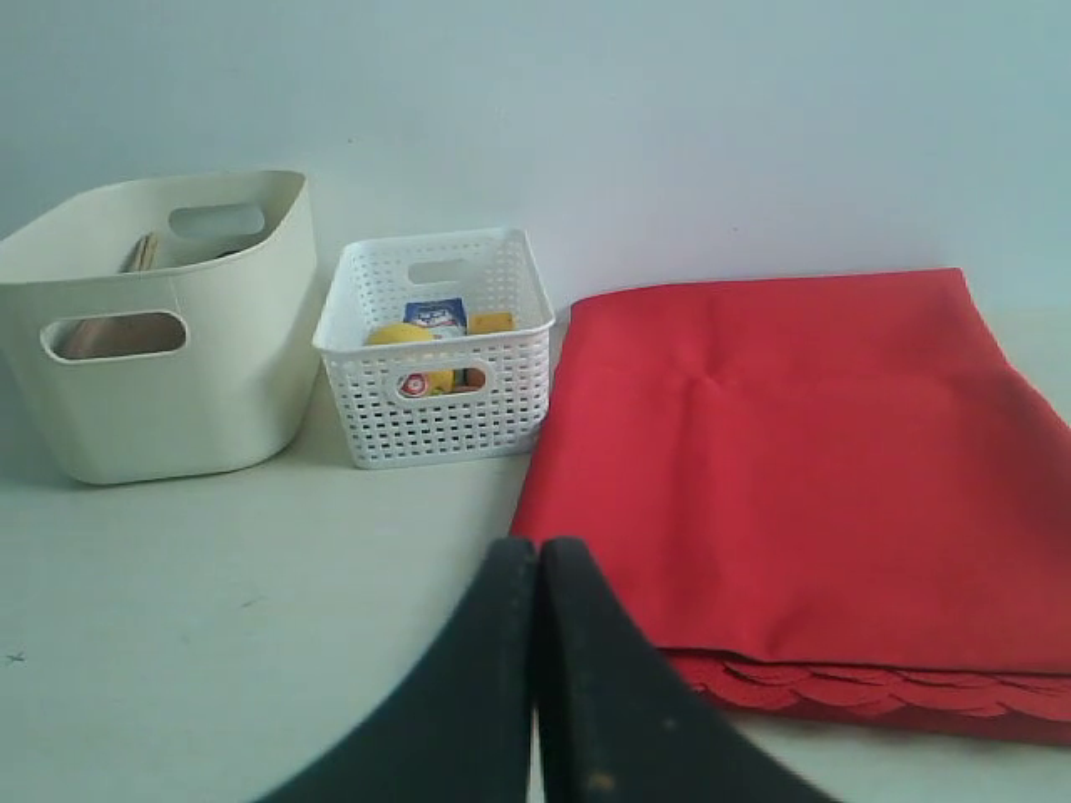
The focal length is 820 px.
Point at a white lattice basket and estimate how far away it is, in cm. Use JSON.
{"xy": [486, 268], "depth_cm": 67.1}
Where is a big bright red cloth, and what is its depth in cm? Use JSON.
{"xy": [809, 472], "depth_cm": 48.0}
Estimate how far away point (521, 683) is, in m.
0.08
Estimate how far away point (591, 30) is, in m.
0.59
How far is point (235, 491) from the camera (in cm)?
50.2
